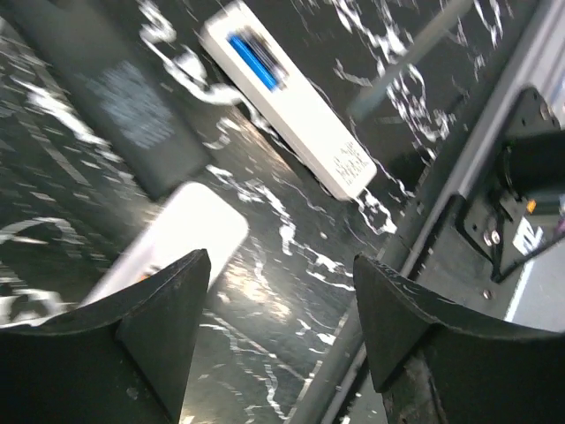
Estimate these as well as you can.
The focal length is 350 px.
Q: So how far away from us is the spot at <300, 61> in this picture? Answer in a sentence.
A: It's about 26.3 centimetres away.
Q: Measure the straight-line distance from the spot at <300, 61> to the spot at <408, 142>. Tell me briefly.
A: 11.8 centimetres or so.
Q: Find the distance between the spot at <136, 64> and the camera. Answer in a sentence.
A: It's about 19.9 centimetres away.
